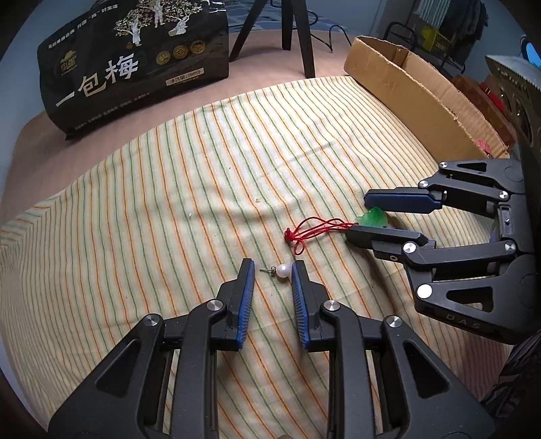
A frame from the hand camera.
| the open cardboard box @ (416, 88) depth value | 15.2 centimeters |
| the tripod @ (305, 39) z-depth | 19.8 centimeters |
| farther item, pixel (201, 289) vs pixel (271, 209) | pixel (271, 209) |
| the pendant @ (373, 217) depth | 13.8 centimeters |
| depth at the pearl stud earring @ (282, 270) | 12.0 centimeters |
